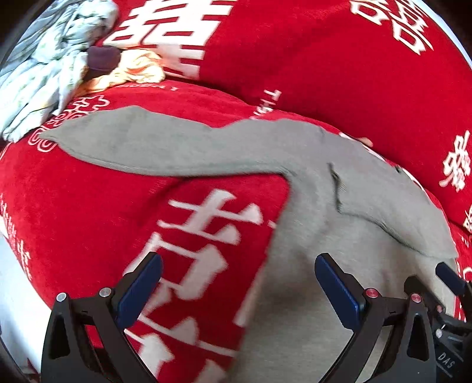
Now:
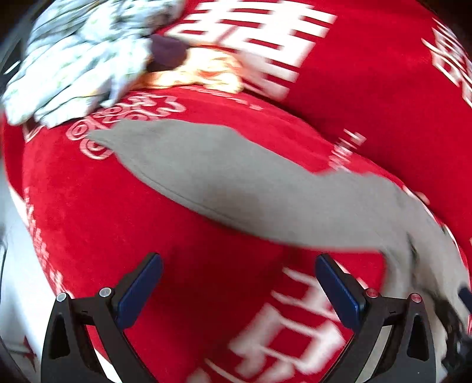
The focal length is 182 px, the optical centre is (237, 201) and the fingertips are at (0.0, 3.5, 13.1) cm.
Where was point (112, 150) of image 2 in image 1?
[56, 142]
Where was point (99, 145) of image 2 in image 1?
[48, 142]
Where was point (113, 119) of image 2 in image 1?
[60, 122]
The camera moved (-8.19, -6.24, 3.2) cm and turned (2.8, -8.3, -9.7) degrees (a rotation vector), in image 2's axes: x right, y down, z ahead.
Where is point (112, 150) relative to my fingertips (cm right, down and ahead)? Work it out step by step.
In image 1: (56, 142)
Lens distortion: too large to triangulate
Depth: about 15.7 cm
Right of the camera: about -13.6 cm
Down from the camera: about -5.5 cm
From the fingertips = (right, down, depth) - fingertips = (-13.6, -5.5, 15.7) - (0.0, 3.5, 13.1) = (-13.6, -9.0, 2.6) cm
Would closing now pinch that exact spot? no
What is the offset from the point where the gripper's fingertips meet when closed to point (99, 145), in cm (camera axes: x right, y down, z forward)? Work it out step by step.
In image 1: (48, 142)
Lens distortion: too large to triangulate
Depth: about 17.3 cm
Right of the camera: about -17.4 cm
Down from the camera: about -7.0 cm
From the fingertips = (right, down, depth) - fingertips = (-17.4, -7.0, 17.3) - (0.0, 3.5, 13.1) = (-17.4, -10.5, 4.2) cm
Would closing now pinch that exact spot? no
